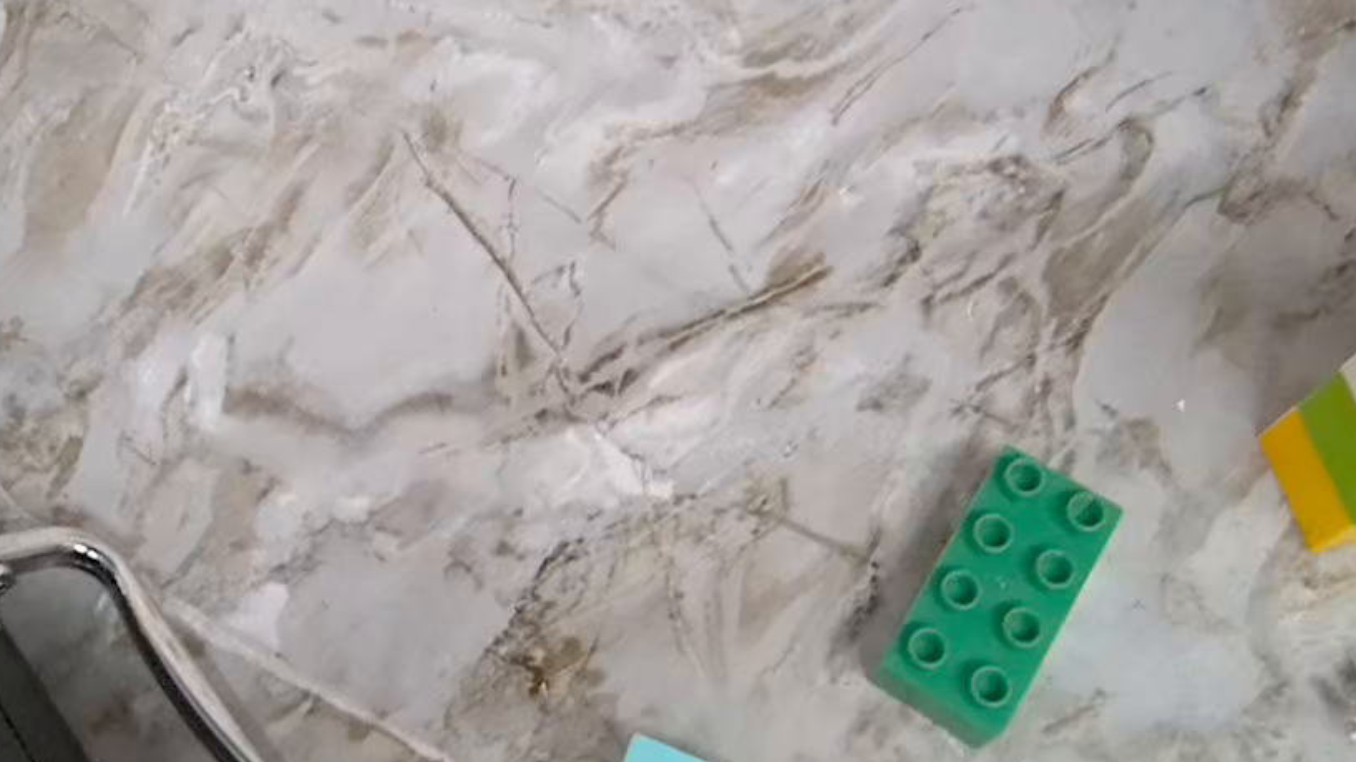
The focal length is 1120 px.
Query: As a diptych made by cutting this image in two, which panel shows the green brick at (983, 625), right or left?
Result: Right.
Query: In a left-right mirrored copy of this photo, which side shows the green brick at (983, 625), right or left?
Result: Left.
